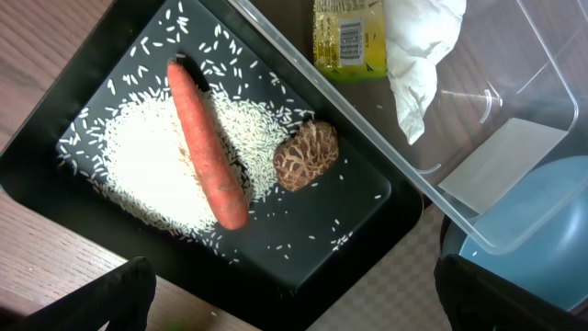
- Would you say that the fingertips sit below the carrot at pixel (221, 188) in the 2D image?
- Yes.
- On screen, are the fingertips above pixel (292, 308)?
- Yes.
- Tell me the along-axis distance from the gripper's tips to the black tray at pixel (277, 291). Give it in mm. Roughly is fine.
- 148 mm or so.
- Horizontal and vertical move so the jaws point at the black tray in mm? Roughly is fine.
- Correction is 19 mm left and 179 mm down.
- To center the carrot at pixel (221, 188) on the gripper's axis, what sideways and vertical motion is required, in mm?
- Shift 56 mm left and 44 mm down.
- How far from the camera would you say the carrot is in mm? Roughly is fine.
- Maybe 228 mm.
